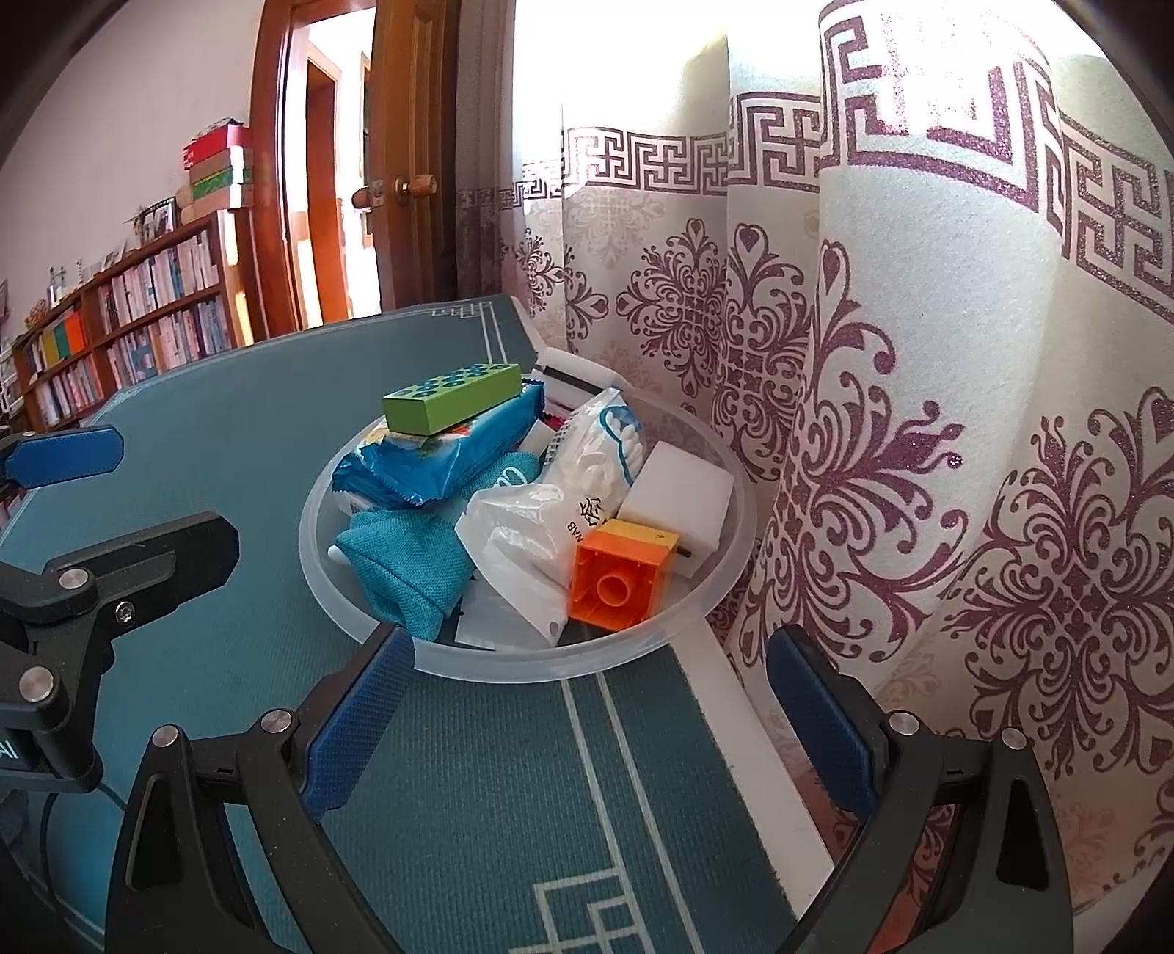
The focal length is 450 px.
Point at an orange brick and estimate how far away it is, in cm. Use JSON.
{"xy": [619, 579], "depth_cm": 16.7}
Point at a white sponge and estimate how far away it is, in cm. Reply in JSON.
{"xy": [677, 486], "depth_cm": 20.6}
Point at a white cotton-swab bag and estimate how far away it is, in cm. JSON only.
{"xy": [559, 498], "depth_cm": 17.8}
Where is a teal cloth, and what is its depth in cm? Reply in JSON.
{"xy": [400, 558], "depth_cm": 16.2}
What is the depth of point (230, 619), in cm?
17.4
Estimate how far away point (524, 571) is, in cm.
15.9
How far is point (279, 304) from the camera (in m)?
1.284
